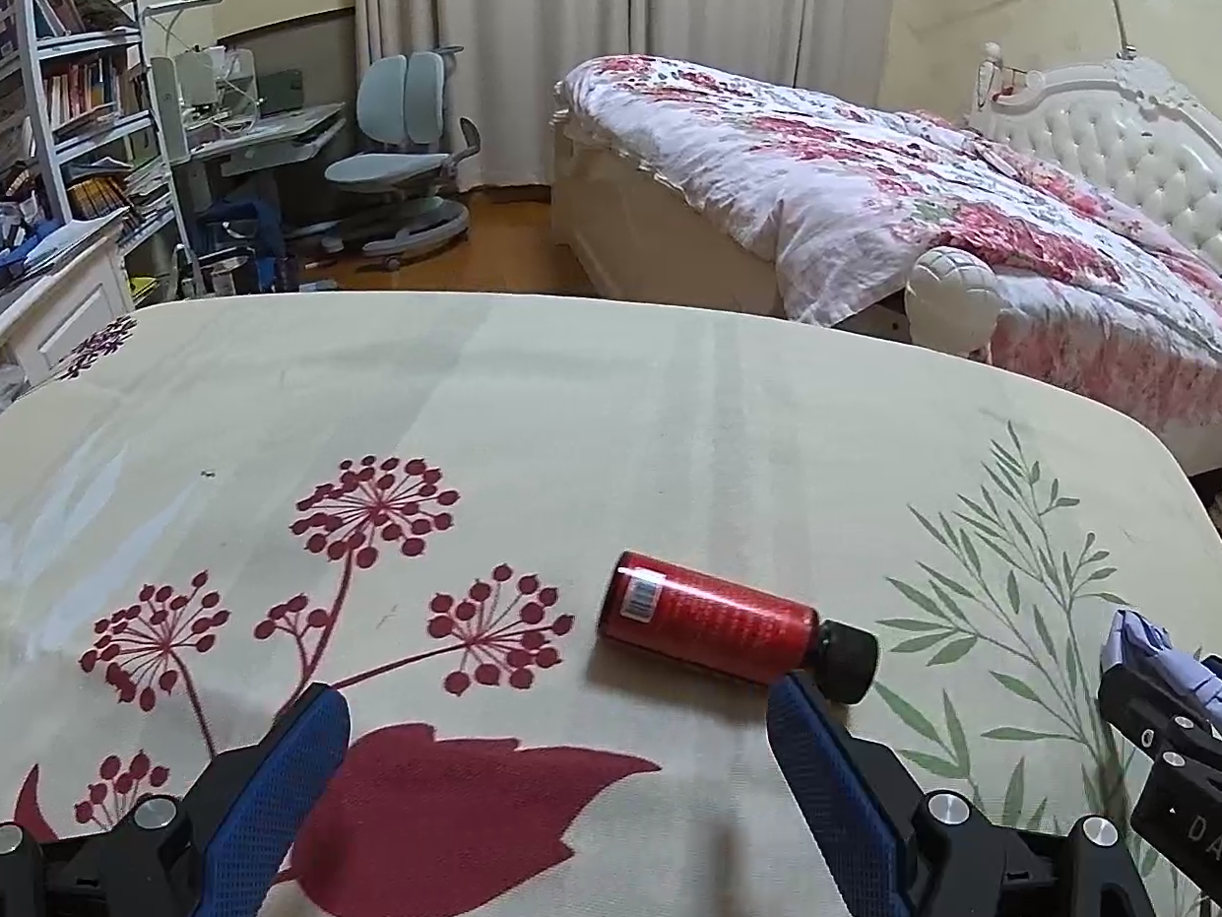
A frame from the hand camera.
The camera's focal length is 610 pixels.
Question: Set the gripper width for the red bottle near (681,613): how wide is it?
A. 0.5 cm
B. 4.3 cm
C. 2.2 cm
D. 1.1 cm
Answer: C.

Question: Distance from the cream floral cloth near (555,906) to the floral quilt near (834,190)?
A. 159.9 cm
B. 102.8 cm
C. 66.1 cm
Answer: C.

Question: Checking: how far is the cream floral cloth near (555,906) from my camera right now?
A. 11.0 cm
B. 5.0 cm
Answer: A.

